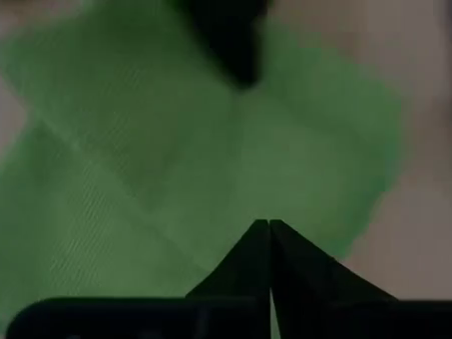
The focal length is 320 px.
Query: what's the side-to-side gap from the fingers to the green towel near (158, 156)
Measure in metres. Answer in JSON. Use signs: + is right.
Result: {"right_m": -0.050}
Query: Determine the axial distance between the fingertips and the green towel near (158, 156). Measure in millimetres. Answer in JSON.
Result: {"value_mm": 49}
